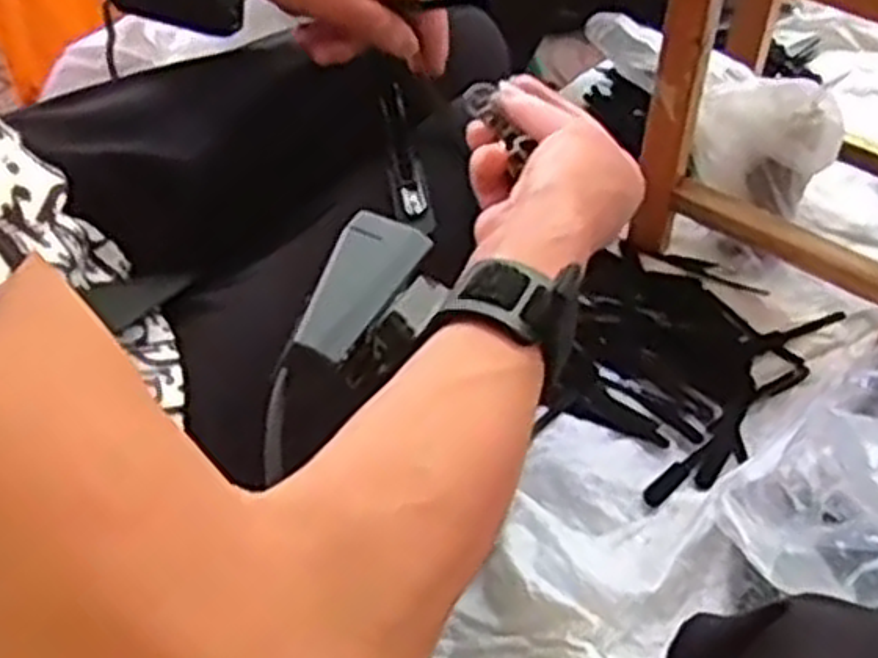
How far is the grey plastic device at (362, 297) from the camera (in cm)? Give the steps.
Endpoints: (397, 220), (319, 358)
Real size ≈ 5.4 cm
Size in pixels = sqrt((397 - 319)^2 + (358 - 220)^2) = 159 px
Focal length ≈ 1040 px
Distance from the camera = focal length * real size / size in pixels = 1040 * 5.4 / 159 = 35.3 cm
